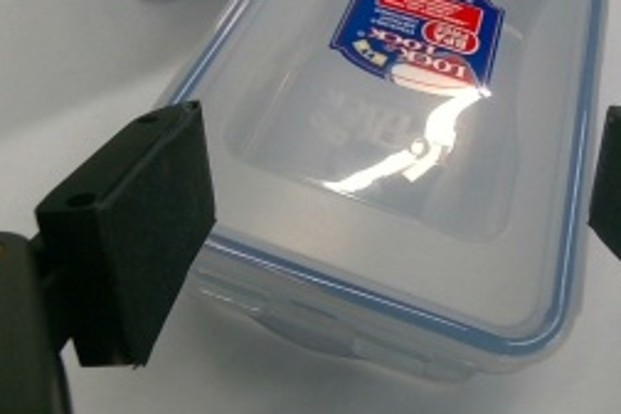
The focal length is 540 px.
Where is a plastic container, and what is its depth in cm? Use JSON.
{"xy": [390, 80], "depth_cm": 15.9}
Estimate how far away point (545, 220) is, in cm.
14.2
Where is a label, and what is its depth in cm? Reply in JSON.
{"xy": [420, 30], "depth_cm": 17.1}
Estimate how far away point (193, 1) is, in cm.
26.5
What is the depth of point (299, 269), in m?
0.124
